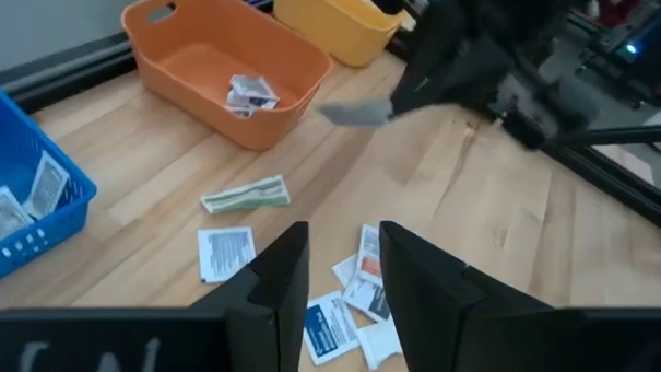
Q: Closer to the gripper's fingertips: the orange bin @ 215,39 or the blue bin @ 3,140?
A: the blue bin
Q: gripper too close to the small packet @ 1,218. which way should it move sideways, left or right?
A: right
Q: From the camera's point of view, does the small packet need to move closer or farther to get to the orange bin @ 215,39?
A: farther
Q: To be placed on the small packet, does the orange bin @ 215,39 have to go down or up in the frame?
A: down
